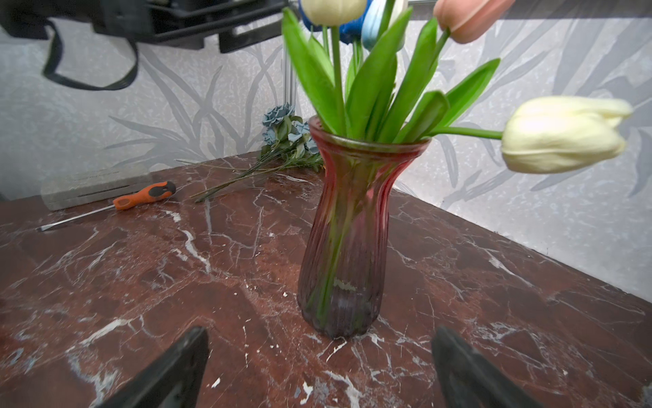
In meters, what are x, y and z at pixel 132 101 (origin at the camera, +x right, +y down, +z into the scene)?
(-0.449, -0.238, 0.556)

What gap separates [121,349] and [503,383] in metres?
0.323

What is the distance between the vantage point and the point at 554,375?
25.3 cm

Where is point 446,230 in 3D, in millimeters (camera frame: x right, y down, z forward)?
(262, 46, 468)

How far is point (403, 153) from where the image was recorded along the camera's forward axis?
0.511ft

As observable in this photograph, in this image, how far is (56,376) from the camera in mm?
213

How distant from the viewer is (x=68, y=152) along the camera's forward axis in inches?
20.22

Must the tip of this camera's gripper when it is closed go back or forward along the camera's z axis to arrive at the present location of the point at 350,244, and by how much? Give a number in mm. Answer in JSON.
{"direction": "forward", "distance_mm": 112}

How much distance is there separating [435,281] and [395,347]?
13.5 centimetres

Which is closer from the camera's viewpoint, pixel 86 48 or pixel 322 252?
pixel 322 252

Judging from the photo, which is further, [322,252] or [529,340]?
[529,340]

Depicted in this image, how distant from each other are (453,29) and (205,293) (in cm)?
35.0

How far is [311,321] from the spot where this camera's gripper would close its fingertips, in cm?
18.2

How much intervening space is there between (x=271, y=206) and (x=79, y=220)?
328 millimetres

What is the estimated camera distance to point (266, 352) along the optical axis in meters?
0.247

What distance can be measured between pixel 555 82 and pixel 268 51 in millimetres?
713

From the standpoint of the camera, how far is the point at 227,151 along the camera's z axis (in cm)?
76.9

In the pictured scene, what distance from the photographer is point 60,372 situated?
21.6 cm

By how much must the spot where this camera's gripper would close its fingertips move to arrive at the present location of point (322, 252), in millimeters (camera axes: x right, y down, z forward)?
(5, -8, 127)

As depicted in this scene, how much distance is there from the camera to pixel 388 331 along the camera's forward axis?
27.9cm

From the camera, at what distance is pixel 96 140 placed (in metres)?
0.538

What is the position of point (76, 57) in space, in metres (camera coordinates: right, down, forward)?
(-0.493, -0.285, 0.469)

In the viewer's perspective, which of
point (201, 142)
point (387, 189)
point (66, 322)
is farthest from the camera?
point (201, 142)

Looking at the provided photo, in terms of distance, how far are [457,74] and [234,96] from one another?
60.9cm

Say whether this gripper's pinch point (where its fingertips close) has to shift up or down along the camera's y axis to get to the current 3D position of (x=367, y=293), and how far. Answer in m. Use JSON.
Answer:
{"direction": "down", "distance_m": 0.033}

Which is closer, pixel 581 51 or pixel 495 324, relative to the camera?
pixel 495 324

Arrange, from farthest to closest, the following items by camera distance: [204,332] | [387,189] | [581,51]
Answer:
[581,51]
[387,189]
[204,332]
